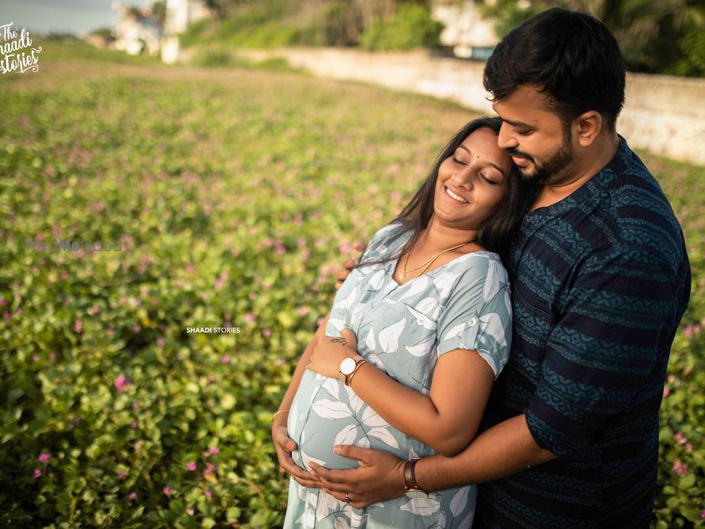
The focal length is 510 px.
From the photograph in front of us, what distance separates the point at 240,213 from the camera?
5.56m

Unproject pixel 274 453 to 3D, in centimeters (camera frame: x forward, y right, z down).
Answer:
(254, -39, 94)

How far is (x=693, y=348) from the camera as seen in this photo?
338 cm

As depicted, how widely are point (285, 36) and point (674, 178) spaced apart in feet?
102

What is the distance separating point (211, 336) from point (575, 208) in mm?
2681

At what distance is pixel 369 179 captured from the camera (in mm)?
7185

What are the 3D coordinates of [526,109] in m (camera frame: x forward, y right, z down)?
(1.30, 0.45, -0.40)

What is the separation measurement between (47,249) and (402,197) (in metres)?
3.88

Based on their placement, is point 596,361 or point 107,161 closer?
point 596,361

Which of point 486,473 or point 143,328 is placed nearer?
point 486,473

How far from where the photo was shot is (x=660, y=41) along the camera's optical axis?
1349cm

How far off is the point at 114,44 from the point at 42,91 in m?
55.6

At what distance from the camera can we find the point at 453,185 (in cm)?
162

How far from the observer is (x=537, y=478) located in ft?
4.58

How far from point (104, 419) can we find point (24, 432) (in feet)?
1.18

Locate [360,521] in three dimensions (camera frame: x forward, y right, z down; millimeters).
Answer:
(1523, 24, 772)

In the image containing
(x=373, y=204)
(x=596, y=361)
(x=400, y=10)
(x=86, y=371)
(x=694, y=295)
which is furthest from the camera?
(x=400, y=10)

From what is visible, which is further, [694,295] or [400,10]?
[400,10]

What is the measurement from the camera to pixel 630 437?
4.44 feet

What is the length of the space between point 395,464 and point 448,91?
18.0 meters

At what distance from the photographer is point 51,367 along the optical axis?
2.98 meters

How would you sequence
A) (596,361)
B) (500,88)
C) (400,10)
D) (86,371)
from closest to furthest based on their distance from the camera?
(596,361) < (500,88) < (86,371) < (400,10)

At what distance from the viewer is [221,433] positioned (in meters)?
2.61
